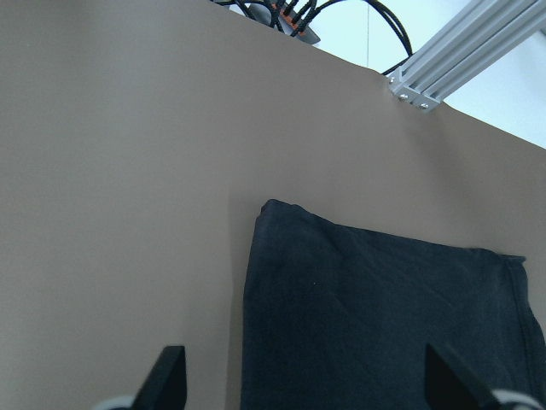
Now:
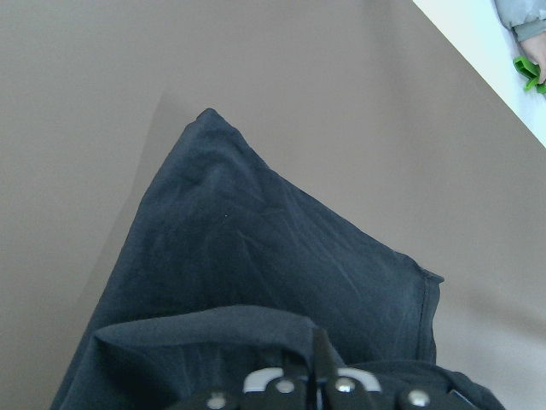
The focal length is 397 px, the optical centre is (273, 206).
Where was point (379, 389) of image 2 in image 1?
on the gripper
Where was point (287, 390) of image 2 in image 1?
out of view
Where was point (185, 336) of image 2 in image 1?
out of view
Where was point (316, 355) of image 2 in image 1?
on the gripper
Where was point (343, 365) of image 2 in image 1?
on the gripper
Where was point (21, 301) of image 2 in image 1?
out of view
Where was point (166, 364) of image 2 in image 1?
out of view
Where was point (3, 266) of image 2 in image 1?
out of view
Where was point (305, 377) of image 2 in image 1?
on the gripper
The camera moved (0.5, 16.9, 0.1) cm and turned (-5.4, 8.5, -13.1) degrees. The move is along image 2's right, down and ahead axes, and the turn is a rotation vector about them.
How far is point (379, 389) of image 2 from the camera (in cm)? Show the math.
In image 1: it moves with the camera, so can't triangulate
Depth by eye ~ 10.2 cm
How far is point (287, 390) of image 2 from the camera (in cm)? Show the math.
In image 1: out of view, so can't triangulate
Depth by eye ~ 10.0 cm
